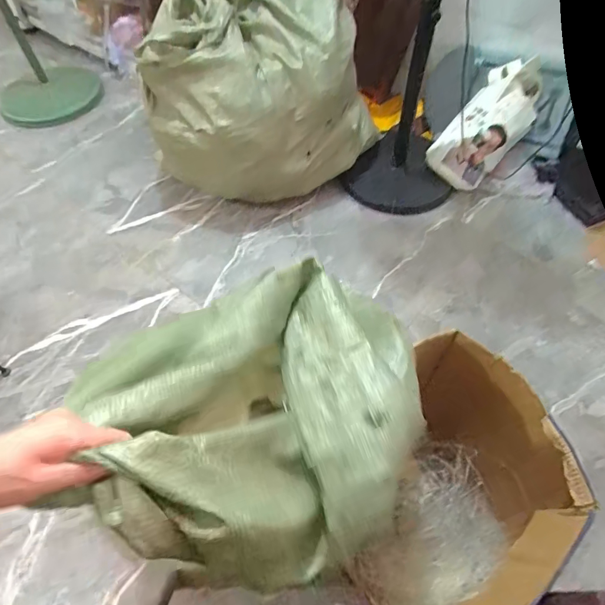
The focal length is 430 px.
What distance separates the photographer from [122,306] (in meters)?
1.315

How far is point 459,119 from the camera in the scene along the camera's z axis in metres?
1.427

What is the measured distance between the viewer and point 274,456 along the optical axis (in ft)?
1.508

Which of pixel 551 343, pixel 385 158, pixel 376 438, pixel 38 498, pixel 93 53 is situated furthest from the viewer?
pixel 93 53

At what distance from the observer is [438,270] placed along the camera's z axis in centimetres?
134.2

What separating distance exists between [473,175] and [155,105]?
106.2 cm

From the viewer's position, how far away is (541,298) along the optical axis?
4.217ft

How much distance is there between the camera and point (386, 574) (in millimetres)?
818

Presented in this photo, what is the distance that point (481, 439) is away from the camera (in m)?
0.908

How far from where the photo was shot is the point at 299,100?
1249 millimetres

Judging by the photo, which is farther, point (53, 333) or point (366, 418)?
point (53, 333)

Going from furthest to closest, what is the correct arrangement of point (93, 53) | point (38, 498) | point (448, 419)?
point (93, 53)
point (448, 419)
point (38, 498)

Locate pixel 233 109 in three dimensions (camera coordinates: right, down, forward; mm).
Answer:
(-190, -534, 1198)

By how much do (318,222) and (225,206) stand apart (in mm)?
331

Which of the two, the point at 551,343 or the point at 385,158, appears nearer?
the point at 551,343

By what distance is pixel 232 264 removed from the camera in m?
1.384

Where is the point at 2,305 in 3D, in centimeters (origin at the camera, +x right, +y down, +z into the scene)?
(-94.7, 1.0, 136.4)

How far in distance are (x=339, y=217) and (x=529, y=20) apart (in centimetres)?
89.4

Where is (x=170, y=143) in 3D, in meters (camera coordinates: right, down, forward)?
(-0.400, -0.484, 1.316)

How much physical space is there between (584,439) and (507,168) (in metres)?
0.925

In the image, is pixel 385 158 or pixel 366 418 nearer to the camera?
pixel 366 418

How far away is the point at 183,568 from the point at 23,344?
81.5cm

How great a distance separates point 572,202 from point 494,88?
47.1 centimetres
